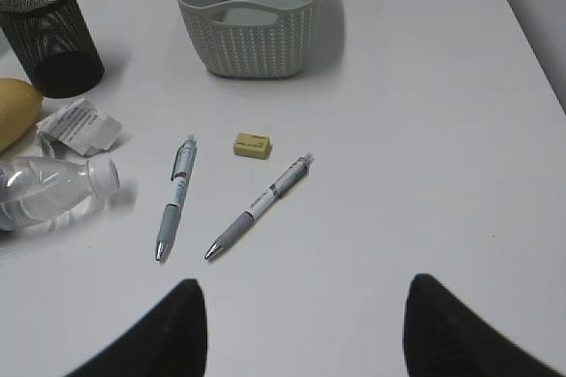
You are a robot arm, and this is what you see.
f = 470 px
In the plane normal to the approach direction, the tool must move to align with the basket near (242, 39) by 6 cm to the left and 3 cm up.
Lining my fingers up with the bottle takes a sideways move of 21 cm to the left.
Horizontally, the blue pen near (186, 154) is offset from the gripper to the left.
The distance separating the eraser from the fingertips is 36 cm.
